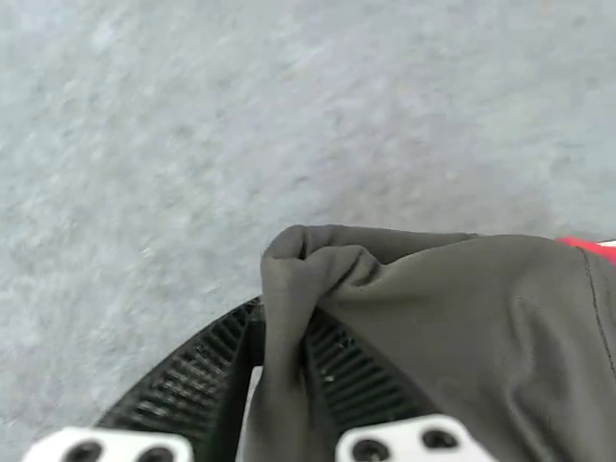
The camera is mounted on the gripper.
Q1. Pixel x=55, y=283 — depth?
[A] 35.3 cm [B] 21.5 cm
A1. B

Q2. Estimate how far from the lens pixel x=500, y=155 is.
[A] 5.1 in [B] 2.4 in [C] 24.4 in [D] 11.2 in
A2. D

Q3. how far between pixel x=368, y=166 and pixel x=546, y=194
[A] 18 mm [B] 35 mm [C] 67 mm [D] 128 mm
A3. D

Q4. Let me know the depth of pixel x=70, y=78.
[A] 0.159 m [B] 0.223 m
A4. B

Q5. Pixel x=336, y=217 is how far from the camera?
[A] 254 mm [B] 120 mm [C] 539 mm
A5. A

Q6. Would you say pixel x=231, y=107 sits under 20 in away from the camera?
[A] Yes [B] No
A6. A

